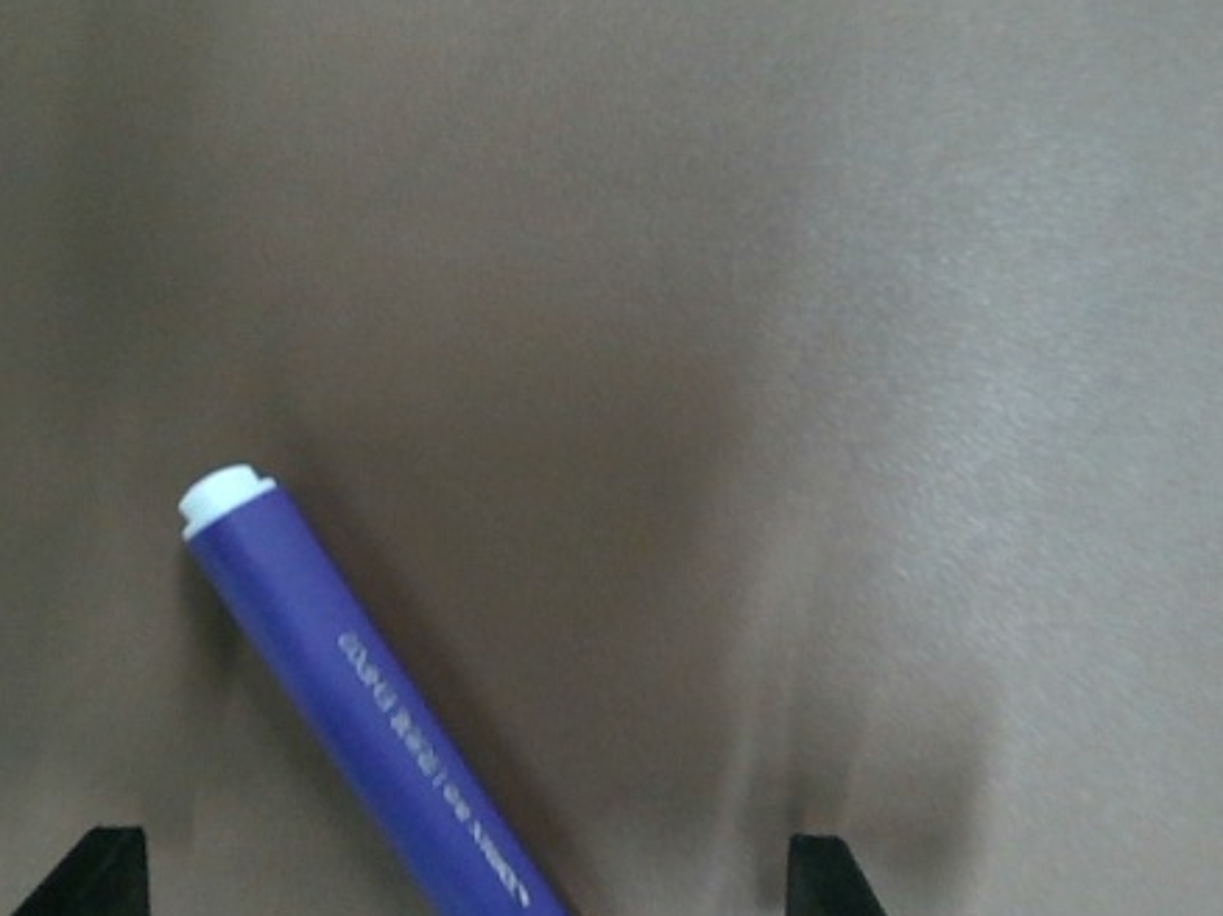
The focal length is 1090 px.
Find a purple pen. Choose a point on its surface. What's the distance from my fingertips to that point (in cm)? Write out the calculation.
Where the fingertips would meet: at (471, 859), depth ≈ 16.4 cm
Purple pen: at (247, 534), depth ≈ 14.8 cm
Forward = object depth − fingertip depth = 14.8 − 16.4 = -1.6 cm
Right of the fingertips ≈ -3.0 cm
Down from the fingertips ≈ -5.1 cm
Distance = √(forward² + right² + down²) = √((-1.6)² + (-3.0)² + (-5.1)²) = 6.1 cm
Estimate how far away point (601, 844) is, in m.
0.162
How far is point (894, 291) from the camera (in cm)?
14.8
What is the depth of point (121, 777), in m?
0.171
